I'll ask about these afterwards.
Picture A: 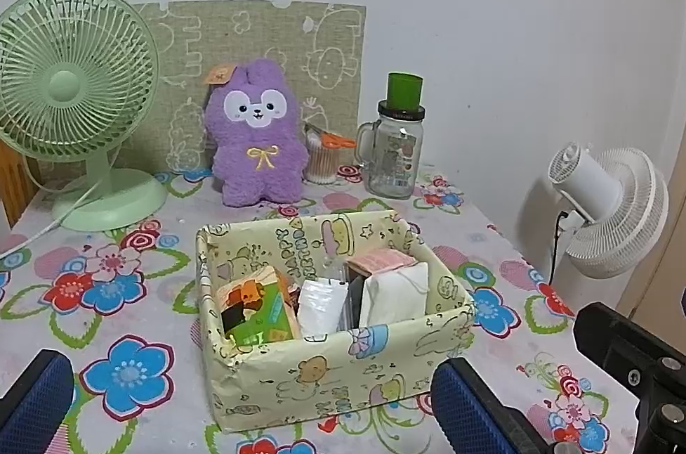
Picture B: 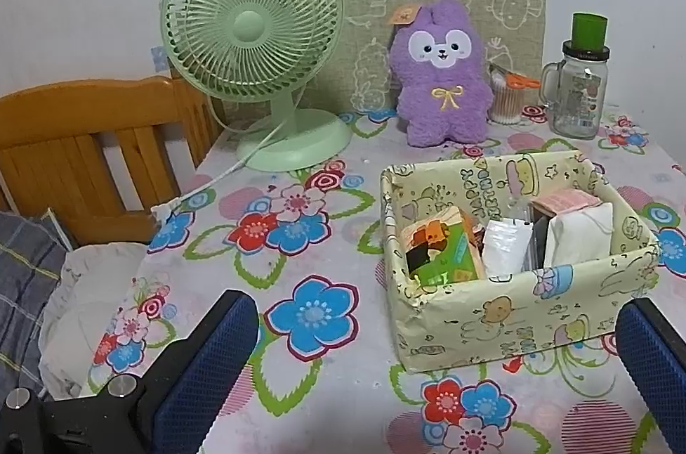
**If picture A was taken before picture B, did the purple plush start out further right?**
No

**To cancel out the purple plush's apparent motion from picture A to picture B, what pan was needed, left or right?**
Right

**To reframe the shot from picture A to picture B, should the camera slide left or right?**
Left

